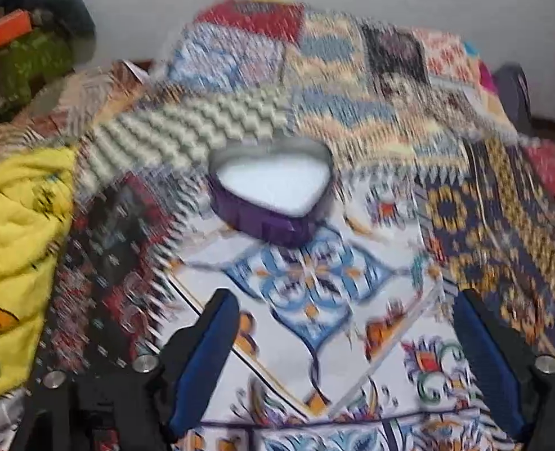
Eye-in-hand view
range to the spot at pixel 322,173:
264 millimetres
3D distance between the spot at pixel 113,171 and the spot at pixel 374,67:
547 millimetres
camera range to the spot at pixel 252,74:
609 millimetres
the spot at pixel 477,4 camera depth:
1126 millimetres
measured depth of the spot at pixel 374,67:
631 millimetres
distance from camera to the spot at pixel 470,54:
685 millimetres
